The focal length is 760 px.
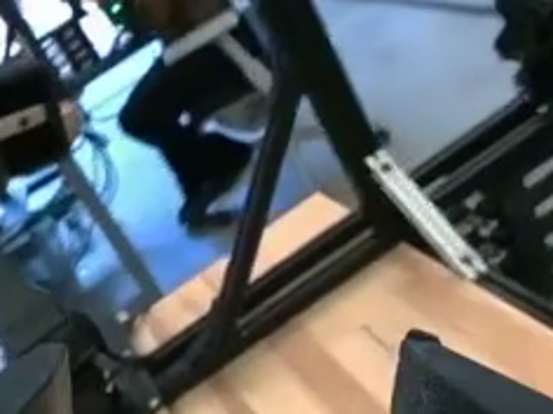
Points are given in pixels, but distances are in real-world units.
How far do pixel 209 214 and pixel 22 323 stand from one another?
6.558 ft

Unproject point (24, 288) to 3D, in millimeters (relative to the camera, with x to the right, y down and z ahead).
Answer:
(-238, 77, 688)

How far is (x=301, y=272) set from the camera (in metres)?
0.822

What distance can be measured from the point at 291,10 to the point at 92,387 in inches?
15.81

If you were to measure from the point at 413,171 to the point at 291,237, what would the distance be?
0.503 ft

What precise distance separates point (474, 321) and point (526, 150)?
24.4 centimetres

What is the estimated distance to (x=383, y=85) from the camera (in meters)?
3.092

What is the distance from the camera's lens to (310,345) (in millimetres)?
750

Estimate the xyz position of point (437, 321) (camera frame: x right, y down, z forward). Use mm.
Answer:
(140, 103, 705)

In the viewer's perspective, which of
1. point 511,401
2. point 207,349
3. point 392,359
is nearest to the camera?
point 511,401

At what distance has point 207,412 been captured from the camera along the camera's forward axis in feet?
2.384

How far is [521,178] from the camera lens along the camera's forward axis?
2.807 ft

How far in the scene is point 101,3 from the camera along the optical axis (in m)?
2.422

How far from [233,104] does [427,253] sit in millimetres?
1772

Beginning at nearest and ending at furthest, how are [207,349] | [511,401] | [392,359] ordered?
[511,401]
[392,359]
[207,349]

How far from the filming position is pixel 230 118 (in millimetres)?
2509

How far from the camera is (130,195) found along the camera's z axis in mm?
3057

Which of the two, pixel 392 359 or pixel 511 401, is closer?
pixel 511 401

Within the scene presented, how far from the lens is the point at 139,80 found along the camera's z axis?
2.480m

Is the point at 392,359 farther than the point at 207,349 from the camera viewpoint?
No

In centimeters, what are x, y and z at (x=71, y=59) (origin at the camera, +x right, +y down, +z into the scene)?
(-71.9, -51.6, 259.8)

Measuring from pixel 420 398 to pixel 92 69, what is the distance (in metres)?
2.616
